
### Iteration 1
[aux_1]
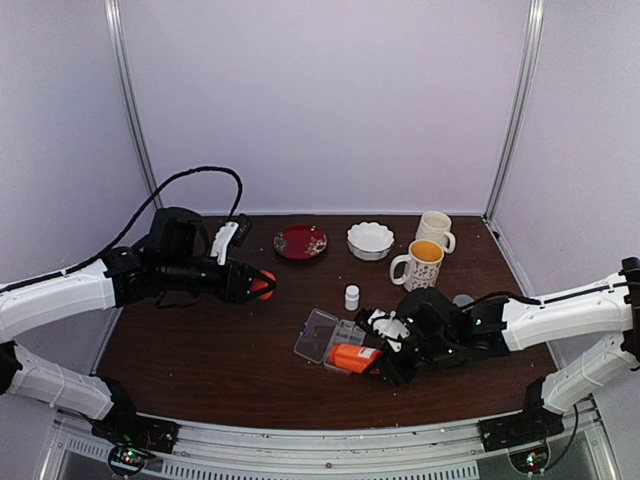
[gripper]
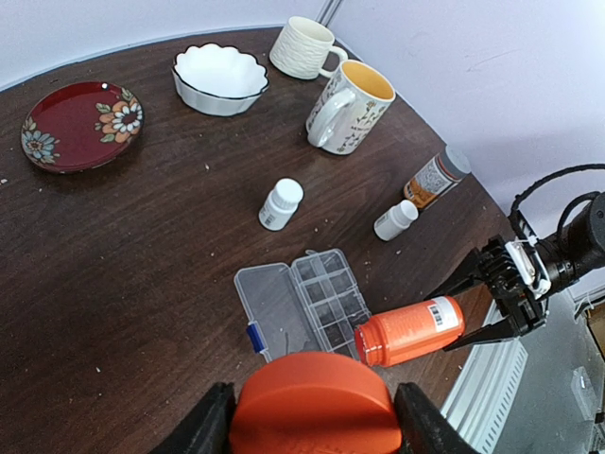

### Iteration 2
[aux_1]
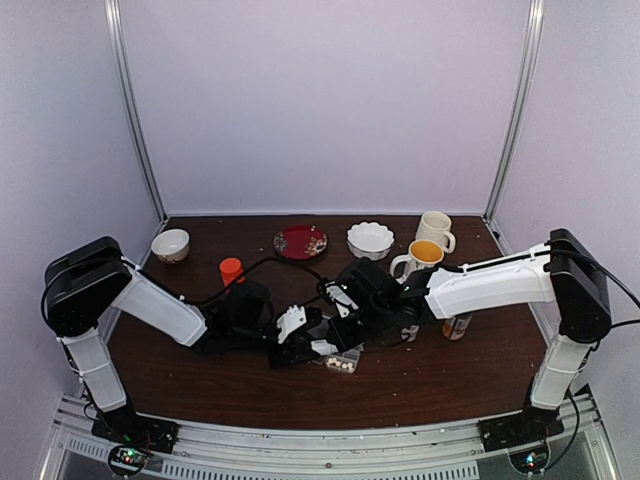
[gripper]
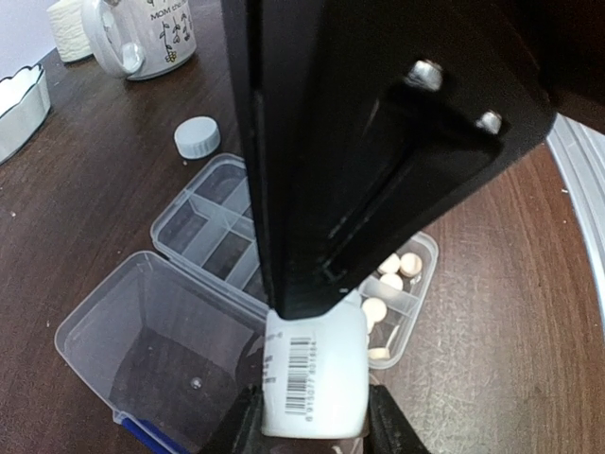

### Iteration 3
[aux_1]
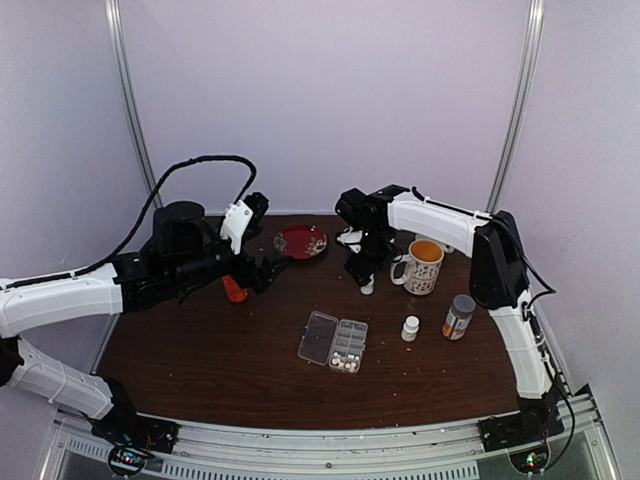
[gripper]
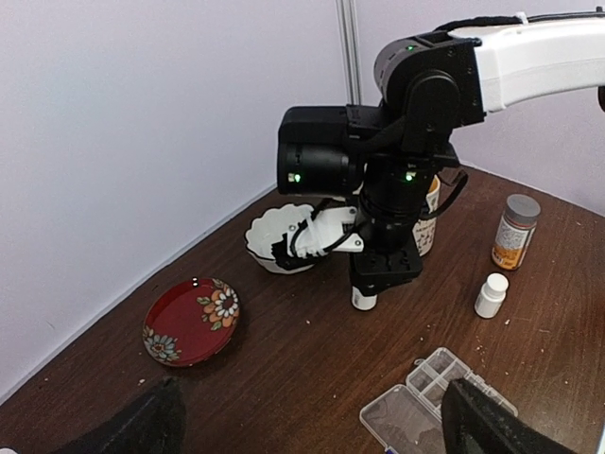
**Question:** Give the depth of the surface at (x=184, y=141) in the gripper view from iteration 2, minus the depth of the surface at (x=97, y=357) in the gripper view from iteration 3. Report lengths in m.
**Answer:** -0.219

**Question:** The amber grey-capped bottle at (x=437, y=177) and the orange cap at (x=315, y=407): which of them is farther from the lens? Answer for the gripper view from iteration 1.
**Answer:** amber grey-capped bottle

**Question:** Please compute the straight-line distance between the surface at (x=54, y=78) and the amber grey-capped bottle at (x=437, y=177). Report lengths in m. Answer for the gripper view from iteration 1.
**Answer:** 0.582

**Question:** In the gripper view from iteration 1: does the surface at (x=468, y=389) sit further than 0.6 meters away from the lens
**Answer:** No.

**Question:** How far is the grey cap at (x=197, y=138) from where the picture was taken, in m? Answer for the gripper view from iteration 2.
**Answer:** 0.186

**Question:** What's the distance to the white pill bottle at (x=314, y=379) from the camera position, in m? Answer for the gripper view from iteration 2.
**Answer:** 0.076

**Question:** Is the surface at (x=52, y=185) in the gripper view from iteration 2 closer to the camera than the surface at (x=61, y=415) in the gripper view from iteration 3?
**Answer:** Yes.

